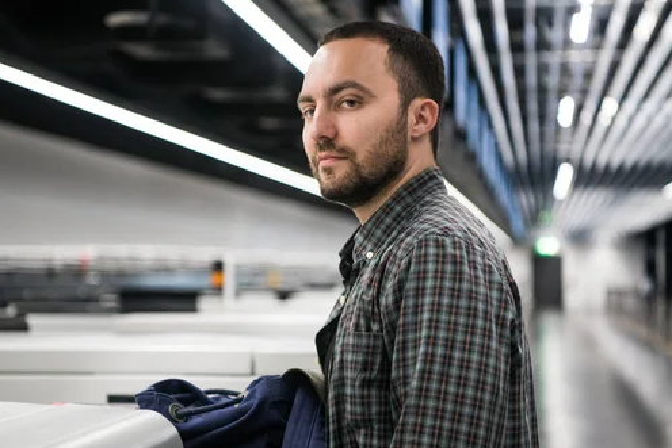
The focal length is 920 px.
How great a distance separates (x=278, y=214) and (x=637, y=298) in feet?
48.2

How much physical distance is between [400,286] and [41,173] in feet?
33.4

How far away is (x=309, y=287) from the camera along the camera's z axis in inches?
473

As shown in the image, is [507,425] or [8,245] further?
[8,245]

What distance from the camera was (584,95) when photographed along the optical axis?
41.9 feet

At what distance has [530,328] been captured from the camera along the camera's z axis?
26502 mm

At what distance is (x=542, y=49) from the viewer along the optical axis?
32.9ft

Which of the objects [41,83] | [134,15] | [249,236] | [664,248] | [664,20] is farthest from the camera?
[664,248]

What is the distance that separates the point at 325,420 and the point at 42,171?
10.1 m

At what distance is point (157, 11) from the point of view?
6.35 meters

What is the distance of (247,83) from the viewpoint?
8445 millimetres

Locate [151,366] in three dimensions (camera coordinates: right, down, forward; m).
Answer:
(-0.53, 0.41, 2.59)

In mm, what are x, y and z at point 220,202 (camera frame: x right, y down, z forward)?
(-2032, -380, 16046)

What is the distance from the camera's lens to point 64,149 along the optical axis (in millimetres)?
11672

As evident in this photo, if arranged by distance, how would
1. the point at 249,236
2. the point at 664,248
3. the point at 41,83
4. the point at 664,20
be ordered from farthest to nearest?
the point at 664,248, the point at 249,236, the point at 664,20, the point at 41,83

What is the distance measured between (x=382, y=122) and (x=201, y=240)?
1382 centimetres

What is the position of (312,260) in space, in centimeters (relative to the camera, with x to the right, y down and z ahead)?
(-40, 62, 1543)

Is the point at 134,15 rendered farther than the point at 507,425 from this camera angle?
Yes

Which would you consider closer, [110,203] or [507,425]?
[507,425]

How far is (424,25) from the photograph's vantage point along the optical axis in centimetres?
629

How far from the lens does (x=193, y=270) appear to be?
12.5 meters

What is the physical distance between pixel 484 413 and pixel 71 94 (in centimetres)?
428

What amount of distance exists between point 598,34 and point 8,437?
9323mm
